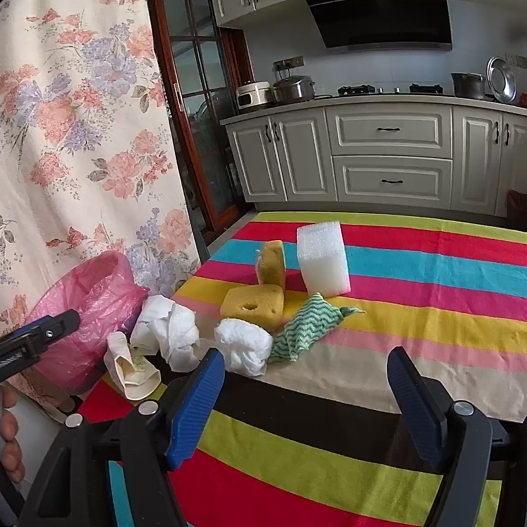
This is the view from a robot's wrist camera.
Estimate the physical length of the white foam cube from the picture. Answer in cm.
8.6 cm
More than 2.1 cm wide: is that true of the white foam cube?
yes
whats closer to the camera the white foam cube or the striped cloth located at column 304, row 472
the striped cloth
